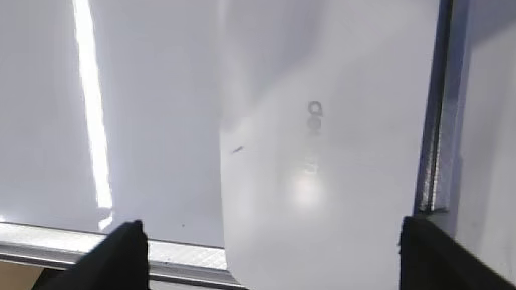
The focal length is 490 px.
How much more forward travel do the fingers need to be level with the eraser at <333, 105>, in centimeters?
~3.1 cm
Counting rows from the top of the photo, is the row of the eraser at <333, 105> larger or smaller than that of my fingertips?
smaller
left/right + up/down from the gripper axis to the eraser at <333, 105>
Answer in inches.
0.7 in right / 1.0 in up
